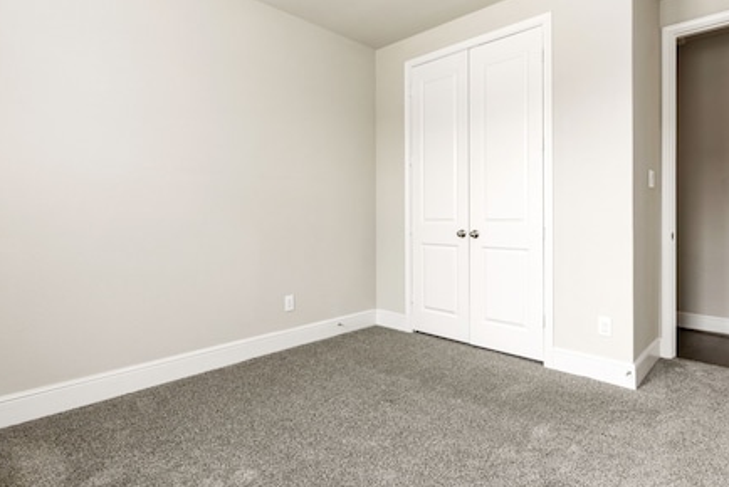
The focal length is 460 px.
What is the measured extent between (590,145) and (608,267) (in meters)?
0.82

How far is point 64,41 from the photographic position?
8.45 feet

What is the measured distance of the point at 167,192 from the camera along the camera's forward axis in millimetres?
3042

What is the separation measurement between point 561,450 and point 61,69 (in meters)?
3.25

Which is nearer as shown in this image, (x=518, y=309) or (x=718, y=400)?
(x=718, y=400)

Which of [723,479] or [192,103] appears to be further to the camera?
[192,103]

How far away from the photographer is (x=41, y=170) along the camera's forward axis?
2.54 m

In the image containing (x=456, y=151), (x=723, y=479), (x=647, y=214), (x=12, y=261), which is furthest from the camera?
(x=456, y=151)

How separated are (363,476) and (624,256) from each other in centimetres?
206

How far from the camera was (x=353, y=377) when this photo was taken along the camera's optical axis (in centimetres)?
310

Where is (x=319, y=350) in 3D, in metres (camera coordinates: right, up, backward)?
(-0.34, -0.84, -3.71)

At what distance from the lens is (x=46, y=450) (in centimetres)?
224

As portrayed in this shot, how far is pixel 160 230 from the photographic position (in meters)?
3.03

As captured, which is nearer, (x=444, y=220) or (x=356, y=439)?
(x=356, y=439)

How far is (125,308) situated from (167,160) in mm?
966

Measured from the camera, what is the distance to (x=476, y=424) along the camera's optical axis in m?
2.39

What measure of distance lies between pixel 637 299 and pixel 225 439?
101 inches

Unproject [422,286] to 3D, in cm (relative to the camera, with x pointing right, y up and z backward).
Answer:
(53, -38, -411)

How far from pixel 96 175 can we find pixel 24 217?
42 cm

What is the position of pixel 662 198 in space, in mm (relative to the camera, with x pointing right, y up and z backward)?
(2224, 336, -3283)

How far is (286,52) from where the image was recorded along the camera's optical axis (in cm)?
366

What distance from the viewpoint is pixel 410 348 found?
373 cm

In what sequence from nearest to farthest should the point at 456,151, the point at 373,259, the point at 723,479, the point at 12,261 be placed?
the point at 723,479 < the point at 12,261 < the point at 456,151 < the point at 373,259
